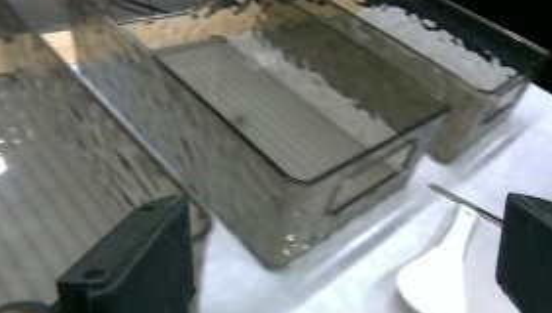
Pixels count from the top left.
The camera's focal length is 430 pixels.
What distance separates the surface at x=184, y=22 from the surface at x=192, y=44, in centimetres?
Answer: about 2 centimeters
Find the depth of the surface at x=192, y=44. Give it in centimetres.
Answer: about 44 centimeters
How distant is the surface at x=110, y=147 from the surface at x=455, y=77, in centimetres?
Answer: about 25 centimeters
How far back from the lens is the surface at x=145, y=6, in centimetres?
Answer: about 39 centimeters
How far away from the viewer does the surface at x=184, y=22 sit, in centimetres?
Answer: about 43 centimeters
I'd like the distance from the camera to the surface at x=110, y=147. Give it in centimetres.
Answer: about 24 centimeters
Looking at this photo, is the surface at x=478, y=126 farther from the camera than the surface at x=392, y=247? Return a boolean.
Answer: true
